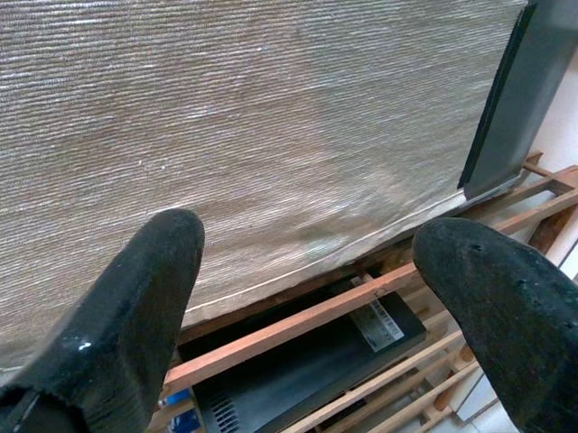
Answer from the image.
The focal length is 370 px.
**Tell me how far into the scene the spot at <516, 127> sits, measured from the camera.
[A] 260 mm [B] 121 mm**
A

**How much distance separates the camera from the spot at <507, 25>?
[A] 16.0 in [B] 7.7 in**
B

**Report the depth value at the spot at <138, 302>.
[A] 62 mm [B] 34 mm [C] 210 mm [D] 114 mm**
A

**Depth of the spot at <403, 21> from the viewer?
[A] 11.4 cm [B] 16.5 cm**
B

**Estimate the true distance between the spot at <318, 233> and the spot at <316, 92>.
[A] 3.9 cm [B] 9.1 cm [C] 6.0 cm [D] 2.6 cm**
B

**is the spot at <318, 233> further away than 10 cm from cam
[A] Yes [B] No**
A

